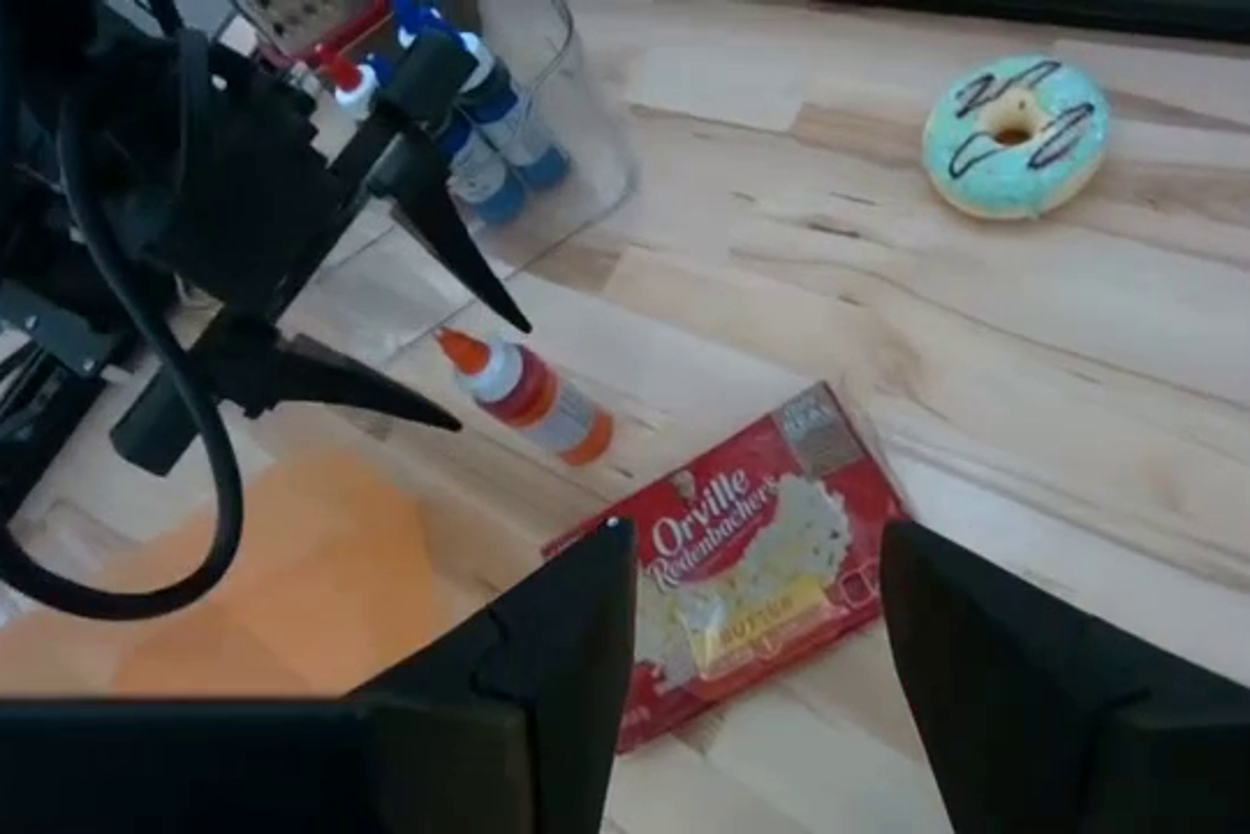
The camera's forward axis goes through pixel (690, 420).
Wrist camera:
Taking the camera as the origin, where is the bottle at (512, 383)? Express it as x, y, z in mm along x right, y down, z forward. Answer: [-78, -16, 328]
